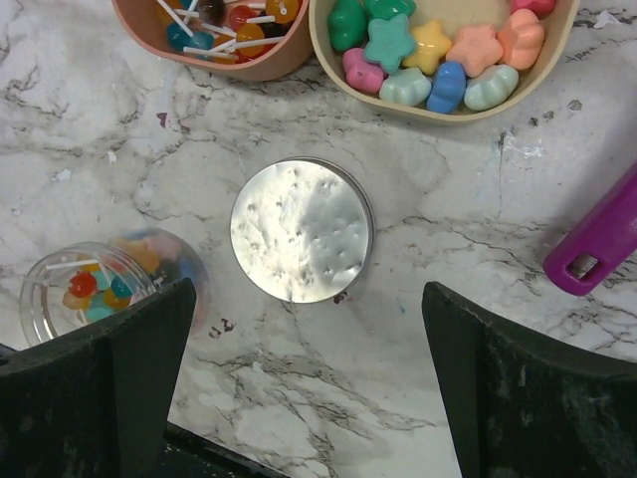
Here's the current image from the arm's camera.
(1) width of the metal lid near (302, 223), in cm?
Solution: 8.3 cm
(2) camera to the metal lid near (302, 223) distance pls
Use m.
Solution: 0.219 m
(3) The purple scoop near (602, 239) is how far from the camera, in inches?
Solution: 6.7 in
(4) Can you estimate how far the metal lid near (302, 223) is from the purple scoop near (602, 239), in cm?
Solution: 14.3 cm
